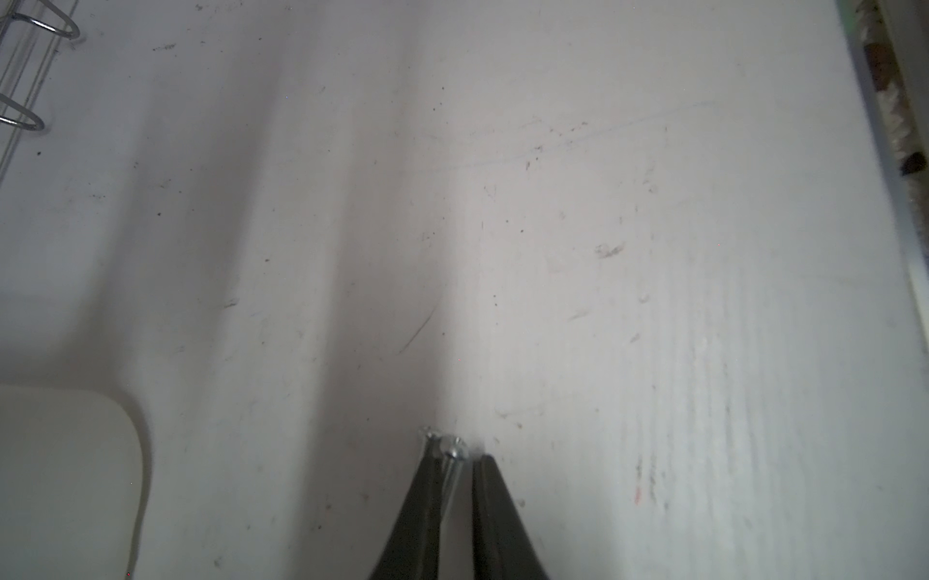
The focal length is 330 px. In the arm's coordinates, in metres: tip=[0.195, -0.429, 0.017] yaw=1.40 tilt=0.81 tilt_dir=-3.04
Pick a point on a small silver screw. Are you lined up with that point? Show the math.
Small silver screw: at (449, 450)
Going straight down, the gripper lands at: (465, 462)
Gap right in the picture: about -0.005 m
Gap up in the picture: about 0.002 m
Picture right, in the arm's axes = (cos(yaw), sin(yaw)) = (cos(1.40), sin(1.40)) = (0.170, 0.985)
Picture up, in the arm's axes = (-sin(yaw), cos(yaw)) = (-0.985, 0.170)
Move = gap right * picture right + gap up * picture up = -0.005 * (0.170, 0.985) + 0.002 * (-0.985, 0.170) = (-0.003, -0.005) m
New position = tip + move = (0.195, -0.429) + (-0.003, -0.005) = (0.192, -0.434) m
Distance to move = sqrt((-0.003)^2 + (-0.005)^2) = 0.006 m
Lined up (within 0.02 m)? 0.006 < 0.02, so yes
